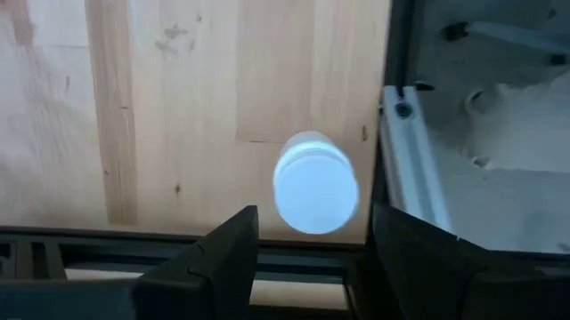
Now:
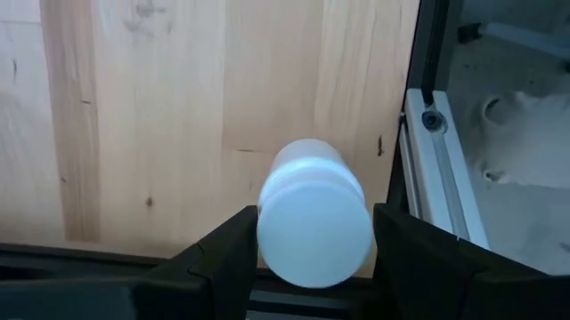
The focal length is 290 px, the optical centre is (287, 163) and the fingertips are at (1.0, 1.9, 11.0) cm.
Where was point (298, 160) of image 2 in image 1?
[299, 145]
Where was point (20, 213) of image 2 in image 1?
[71, 202]
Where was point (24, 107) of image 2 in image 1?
[74, 114]
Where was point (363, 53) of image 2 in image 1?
[347, 59]
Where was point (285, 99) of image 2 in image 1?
[286, 98]
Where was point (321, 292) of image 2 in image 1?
[320, 254]
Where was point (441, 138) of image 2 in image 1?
[410, 124]
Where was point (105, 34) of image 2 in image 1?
[140, 52]
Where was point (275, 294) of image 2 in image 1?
[278, 257]
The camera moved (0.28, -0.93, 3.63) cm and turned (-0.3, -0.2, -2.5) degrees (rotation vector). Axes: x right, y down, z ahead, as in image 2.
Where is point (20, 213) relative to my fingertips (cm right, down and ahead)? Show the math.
In image 1: (71, 202)
Lens distortion: small
With the camera's turn undone = (71, 202) rotated by (0.3, 0.2, 2.5) degrees = (71, 191)
Parallax in x = 71 − 20 = 51 px
Pixels from centre = 71 − 287 = -216 px
Depth = (focal length × move right − pixels from centre × move ahead) ÷ parallax = (290 × 0.28 − (-216) × 3.63) ÷ 51 = (81.2 − (-784.08)) ÷ 51 = 865.28 ÷ 51 = 17.0 cm
Right of the camera ≈ -15.9 cm
Down from the camera ≈ 3.0 cm
Offset = (right, down, depth) − fingertips = (-15.9, 3.0, 17.0) − (1.0, 1.9, 11.0) = (-16.9, 1.1, 6.0) cm
Is that point where the fingertips would close? no
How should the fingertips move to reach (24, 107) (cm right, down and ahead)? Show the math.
In image 1: (74, 114)
Lens distortion: small
With the camera's turn undone = (74, 114) rotated by (0.3, 0.2, 2.5) degrees = (78, 103)
Parallax in x = 78 − 24 = 54 px
Pixels from centre = 78 − 287 = -209 px
Depth = (focal length × move right − pixels from centre × move ahead) ÷ parallax = (290 × 0.28 − (-209) × 3.63) ÷ 54 = (81.2 − (-758.67)) ÷ 54 = 839.87 ÷ 54 = 15.6 cm
Right of the camera ≈ -14.4 cm
Down from the camera ≈ -3.1 cm
Offset = (right, down, depth) − fingertips = (-14.4, -3.1, 15.6) − (1.0, 1.9, 11.0) = (-15.4, -5.0, 4.6) cm
Is that point where the fingertips would close? no
